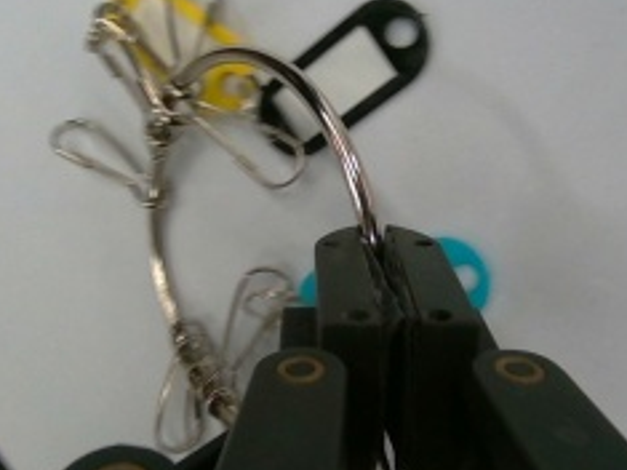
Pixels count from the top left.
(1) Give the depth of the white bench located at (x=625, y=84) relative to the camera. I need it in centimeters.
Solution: 12.3
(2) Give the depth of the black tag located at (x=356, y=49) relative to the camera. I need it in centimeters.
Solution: 13.9
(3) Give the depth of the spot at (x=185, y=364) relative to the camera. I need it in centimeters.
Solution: 16.6
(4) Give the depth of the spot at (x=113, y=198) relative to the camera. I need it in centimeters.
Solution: 17.2
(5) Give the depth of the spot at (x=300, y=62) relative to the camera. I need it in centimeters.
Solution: 14.4
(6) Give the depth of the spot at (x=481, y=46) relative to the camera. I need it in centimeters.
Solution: 13.2
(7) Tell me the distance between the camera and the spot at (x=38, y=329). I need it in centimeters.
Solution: 18.8
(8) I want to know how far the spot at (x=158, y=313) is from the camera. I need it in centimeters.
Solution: 17.1
